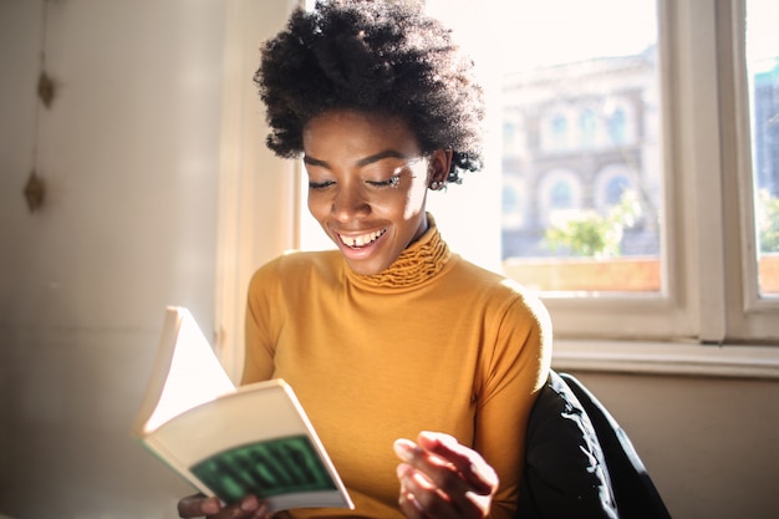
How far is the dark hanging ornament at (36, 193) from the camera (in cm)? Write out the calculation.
Edge pixels: (34, 170), (34, 211)
True size ≈ 12.0 cm
Size in the image = 211 − 170 = 41 px
Focal length ≈ 570 px
Depth = focal length × true size / size in the image = 570 × 12.0 / 41 = 166.8 cm
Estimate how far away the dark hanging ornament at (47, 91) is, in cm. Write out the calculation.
Edge pixels: (43, 70), (47, 108)
True size ≈ 11.0 cm
Size in the image = √((47 − 43)² + (108 − 70)²) = 38 px
Depth = focal length × true size / size in the image = 570 × 11.0 / 38 = 165.0 cm
